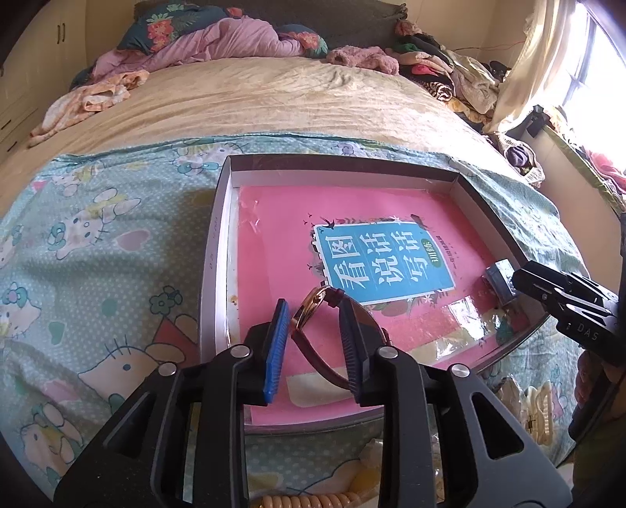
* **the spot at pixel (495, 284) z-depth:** 7.3 inches
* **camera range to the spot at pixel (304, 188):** 9.8 inches
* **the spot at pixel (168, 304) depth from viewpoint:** 5.9 inches
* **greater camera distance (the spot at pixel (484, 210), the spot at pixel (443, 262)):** the spot at pixel (484, 210)
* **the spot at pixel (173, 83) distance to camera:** 21.8 inches
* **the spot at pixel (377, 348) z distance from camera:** 3.0 inches
